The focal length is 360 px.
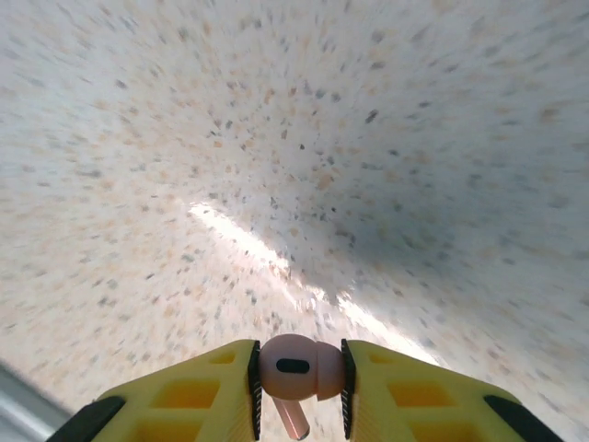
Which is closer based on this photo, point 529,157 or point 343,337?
point 529,157

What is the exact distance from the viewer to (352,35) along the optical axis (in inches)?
4.08

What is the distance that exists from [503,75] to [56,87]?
0.148 meters

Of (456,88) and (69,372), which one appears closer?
(456,88)

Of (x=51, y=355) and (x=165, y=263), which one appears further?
(x=51, y=355)

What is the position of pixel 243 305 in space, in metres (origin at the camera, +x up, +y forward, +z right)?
(-0.030, 0.135, -0.020)

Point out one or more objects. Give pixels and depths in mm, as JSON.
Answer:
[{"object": "pink earbud", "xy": [296, 366], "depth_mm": 82}]

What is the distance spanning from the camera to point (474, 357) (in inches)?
4.68

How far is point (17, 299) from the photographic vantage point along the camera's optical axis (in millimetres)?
162

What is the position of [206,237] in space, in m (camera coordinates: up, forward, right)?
(-0.004, 0.131, -0.032)

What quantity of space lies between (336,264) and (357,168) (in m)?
0.033

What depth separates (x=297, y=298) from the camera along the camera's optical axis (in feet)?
0.422

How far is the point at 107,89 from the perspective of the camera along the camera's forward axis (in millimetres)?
126

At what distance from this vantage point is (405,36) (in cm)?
10.1

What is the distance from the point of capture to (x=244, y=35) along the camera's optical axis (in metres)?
0.111

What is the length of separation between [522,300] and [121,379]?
162 millimetres

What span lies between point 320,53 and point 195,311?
102 millimetres

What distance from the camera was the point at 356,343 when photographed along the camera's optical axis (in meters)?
0.086
